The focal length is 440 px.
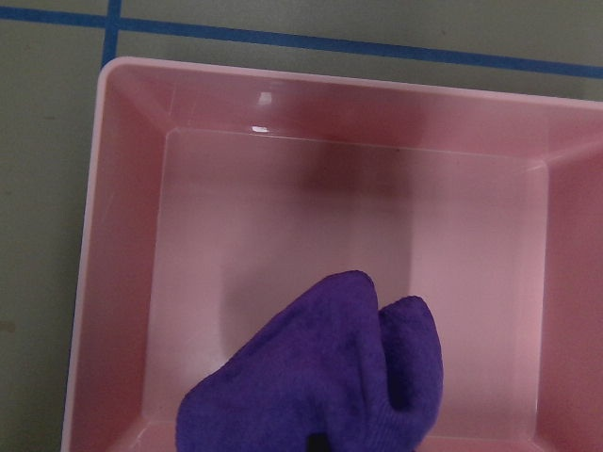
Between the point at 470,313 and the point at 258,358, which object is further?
the point at 470,313

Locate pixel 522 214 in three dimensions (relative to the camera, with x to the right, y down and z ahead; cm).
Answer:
(17.4, -0.8, 34.5)

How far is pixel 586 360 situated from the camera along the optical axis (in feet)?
0.971

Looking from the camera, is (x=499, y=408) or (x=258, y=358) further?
(x=499, y=408)

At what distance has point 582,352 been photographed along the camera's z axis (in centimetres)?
30.0

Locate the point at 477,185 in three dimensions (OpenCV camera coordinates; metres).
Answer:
(0.138, -0.031, 0.344)

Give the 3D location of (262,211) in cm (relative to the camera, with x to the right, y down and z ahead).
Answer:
(-3.1, -1.0, 33.4)

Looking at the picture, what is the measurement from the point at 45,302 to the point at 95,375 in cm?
11.3

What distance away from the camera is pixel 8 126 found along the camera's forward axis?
332 mm

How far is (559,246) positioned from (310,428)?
24.8 cm

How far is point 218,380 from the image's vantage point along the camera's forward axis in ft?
0.669

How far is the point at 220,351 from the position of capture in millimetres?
329

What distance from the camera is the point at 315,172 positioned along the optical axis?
0.338m

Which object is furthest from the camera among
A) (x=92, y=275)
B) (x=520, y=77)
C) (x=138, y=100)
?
(x=520, y=77)

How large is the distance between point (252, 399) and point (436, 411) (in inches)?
3.32

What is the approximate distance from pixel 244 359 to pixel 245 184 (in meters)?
0.158

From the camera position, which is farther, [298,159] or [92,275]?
[298,159]

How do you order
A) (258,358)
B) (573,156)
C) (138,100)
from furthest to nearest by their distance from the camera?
(573,156)
(138,100)
(258,358)

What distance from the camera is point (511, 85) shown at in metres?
0.353

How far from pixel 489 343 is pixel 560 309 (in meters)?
0.057

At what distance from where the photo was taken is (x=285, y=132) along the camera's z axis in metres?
0.330

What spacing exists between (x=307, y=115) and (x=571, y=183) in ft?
0.668

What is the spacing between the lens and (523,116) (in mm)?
264
